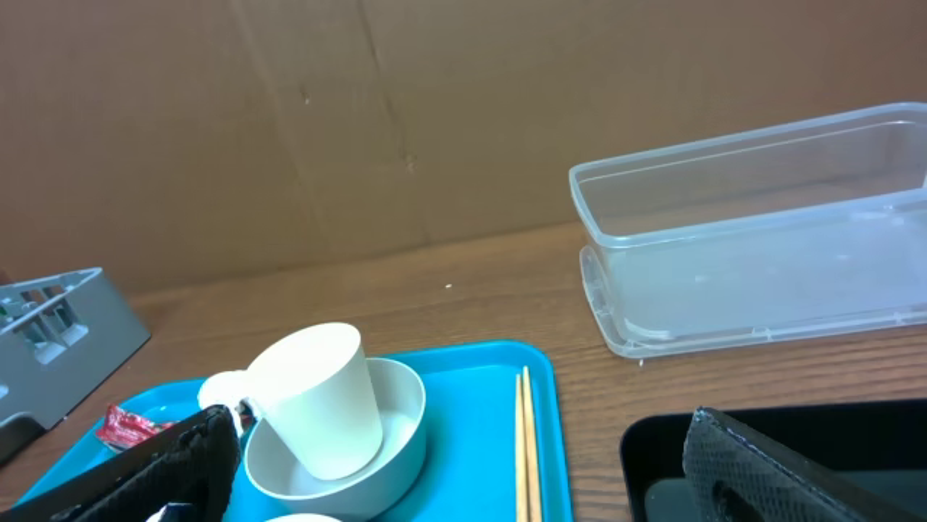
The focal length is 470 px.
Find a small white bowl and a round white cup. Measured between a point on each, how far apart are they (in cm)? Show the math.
Small white bowl: at (355, 498), depth ≈ 26.8 cm
Round white cup: at (310, 389), depth ≈ 27.2 cm
Difference across the image ≈ 6.7 cm
Depth difference = 27.2 - 26.8 = 0.4 cm
Distance = sqrt(difference across the image^2 + depth difference^2) = sqrt(6.7^2 + 0.4^2) = 6.7 cm
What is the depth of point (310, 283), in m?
0.643
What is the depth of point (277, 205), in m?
0.655
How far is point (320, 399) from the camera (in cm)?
27.8
